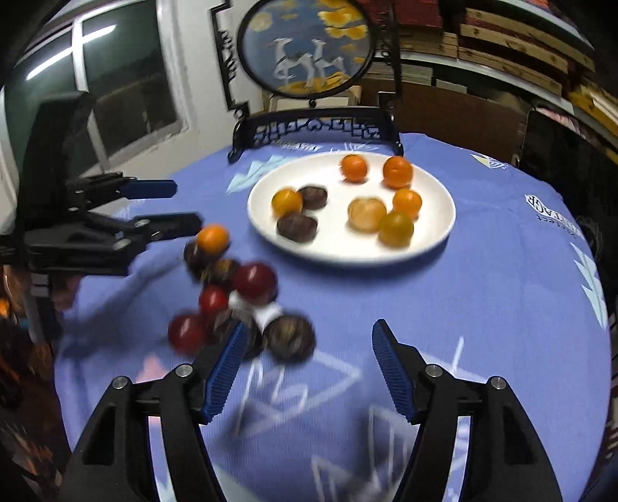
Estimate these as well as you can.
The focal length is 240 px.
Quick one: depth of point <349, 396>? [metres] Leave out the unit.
0.147
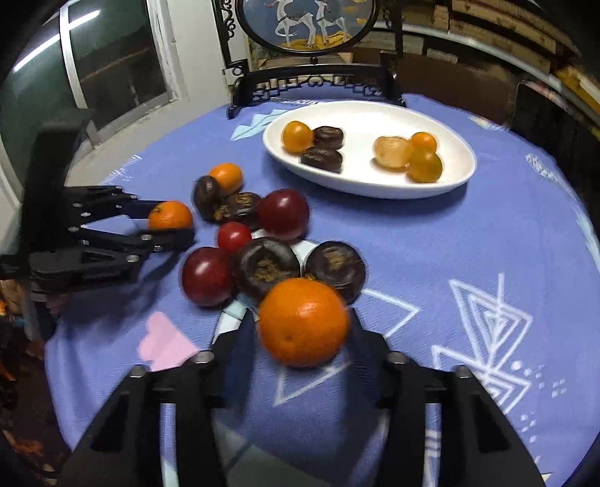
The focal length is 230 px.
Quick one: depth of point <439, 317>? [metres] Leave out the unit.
0.127
